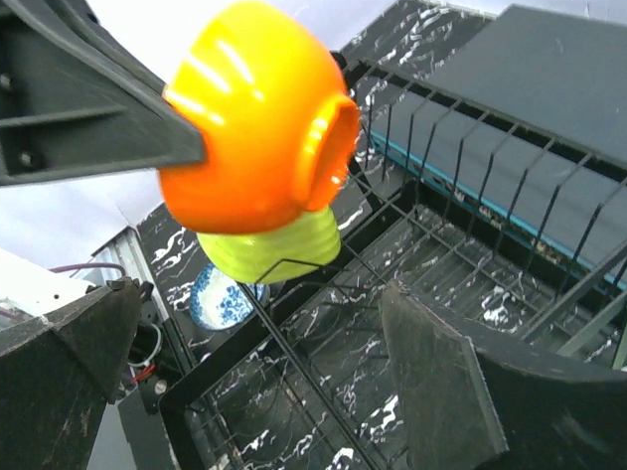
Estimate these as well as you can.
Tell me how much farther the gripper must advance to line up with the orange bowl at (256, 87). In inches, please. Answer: 3
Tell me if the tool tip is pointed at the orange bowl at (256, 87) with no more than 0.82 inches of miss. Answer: no
